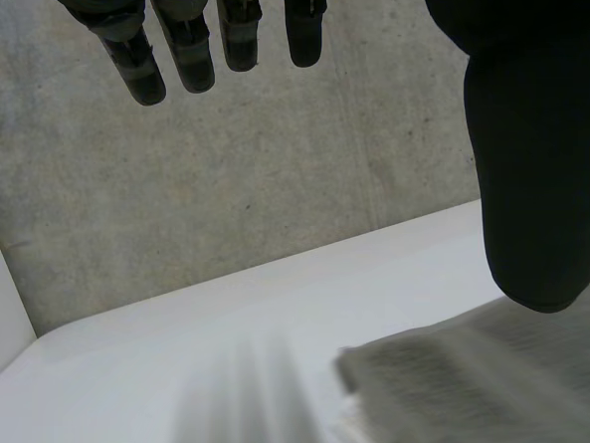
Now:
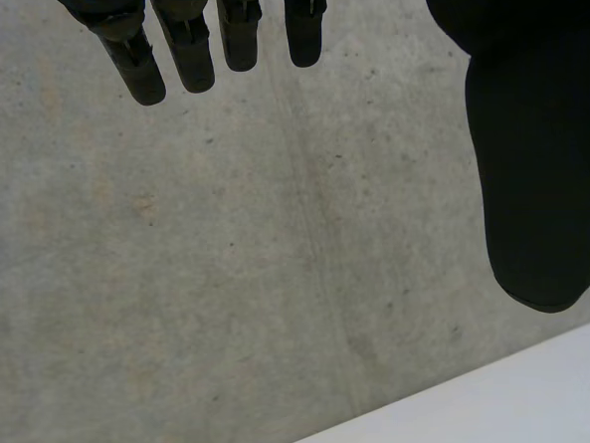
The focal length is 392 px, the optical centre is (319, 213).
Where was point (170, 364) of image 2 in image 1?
[206, 175]
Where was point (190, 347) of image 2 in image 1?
[223, 161]
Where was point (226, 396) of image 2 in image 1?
[257, 206]
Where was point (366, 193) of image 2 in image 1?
[393, 16]
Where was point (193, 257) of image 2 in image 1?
[220, 75]
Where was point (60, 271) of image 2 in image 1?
[95, 83]
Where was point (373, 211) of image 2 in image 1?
[399, 36]
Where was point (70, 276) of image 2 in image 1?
[105, 88]
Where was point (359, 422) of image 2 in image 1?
[376, 233]
